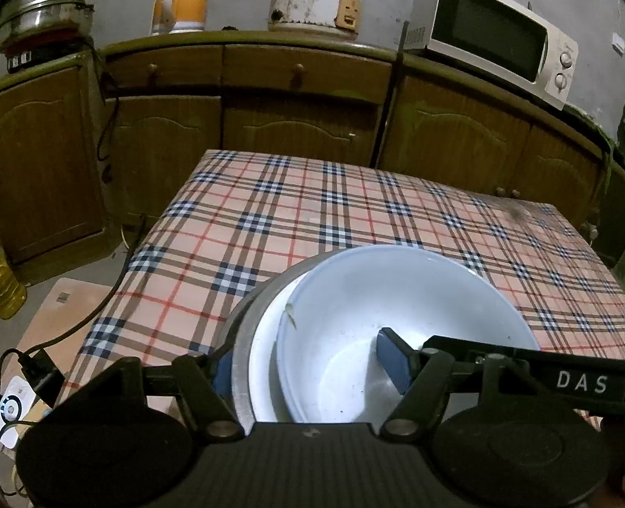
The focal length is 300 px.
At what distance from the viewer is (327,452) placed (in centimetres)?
5.1

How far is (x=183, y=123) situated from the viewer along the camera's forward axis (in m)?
0.677

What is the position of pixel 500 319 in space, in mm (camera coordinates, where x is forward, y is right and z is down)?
(146, 108, 36)

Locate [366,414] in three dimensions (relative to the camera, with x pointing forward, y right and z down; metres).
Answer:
(0.127, 0.025, 0.075)

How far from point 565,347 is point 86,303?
27.41 inches

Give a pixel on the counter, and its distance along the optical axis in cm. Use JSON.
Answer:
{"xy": [315, 203], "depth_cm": 44.1}

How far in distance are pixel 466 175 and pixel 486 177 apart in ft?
0.201

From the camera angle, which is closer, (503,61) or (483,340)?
(483,340)

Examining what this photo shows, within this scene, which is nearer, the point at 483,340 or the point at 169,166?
the point at 483,340

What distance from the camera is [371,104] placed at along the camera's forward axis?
2.076 ft

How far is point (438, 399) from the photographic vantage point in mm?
70

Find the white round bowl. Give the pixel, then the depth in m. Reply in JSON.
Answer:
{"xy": [396, 313], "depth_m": 0.165}

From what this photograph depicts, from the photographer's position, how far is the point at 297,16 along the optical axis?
61.8 cm

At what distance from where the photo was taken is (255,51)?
0.551 metres

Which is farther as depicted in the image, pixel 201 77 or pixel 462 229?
pixel 201 77

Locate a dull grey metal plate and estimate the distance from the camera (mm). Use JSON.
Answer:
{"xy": [240, 349], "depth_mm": 109}

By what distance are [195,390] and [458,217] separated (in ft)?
1.702

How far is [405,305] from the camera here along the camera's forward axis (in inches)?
6.53

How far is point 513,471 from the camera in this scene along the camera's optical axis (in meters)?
0.036

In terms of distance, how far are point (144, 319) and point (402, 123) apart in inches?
25.86
